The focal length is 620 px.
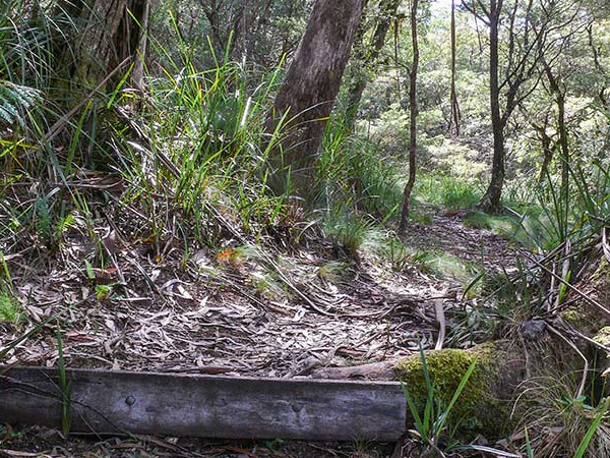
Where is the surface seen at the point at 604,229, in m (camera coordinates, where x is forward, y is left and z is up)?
(2.65, -1.30, 0.00)

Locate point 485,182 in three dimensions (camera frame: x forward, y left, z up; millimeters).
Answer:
(14473, -4267, 1094)

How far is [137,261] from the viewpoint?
329 centimetres

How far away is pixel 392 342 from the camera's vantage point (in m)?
2.95

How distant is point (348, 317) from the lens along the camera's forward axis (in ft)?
11.2

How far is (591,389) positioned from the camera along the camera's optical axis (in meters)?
2.32

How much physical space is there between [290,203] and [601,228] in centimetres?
217

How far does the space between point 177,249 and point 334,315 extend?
962 millimetres

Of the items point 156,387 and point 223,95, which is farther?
point 223,95

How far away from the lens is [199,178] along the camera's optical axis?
357cm

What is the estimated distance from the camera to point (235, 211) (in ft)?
12.9

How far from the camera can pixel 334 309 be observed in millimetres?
3512

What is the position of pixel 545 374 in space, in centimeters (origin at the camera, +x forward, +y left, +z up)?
(239, -94, -57)

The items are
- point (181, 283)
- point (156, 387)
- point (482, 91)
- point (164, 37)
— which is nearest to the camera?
point (156, 387)

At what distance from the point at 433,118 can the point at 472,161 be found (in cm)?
152

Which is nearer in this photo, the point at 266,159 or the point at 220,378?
the point at 220,378

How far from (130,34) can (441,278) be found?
2688 mm

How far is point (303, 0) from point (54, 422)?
10478 mm

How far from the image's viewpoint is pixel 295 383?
2.14m

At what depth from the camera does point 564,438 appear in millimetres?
2052

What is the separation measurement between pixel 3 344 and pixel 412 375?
156 cm

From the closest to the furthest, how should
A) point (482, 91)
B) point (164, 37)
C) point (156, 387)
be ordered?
1. point (156, 387)
2. point (164, 37)
3. point (482, 91)

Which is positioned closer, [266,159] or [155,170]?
[155,170]
